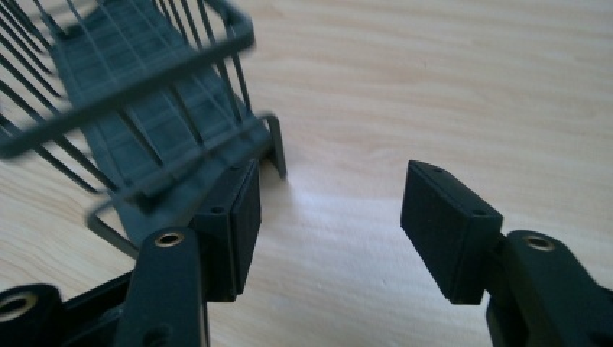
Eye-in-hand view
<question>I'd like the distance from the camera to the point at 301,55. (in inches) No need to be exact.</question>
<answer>The point at 301,55 sits about 10 inches away.</answer>
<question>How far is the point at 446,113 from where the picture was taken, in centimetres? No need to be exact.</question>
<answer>22 centimetres, roughly.</answer>
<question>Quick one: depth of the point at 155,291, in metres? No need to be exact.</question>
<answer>0.05 metres from the camera.</answer>
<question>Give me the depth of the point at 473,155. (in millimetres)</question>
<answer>The point at 473,155 sits about 196 millimetres away.</answer>
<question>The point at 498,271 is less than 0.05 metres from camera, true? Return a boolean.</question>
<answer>false</answer>
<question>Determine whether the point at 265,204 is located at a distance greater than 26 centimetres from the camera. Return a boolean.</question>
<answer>false</answer>
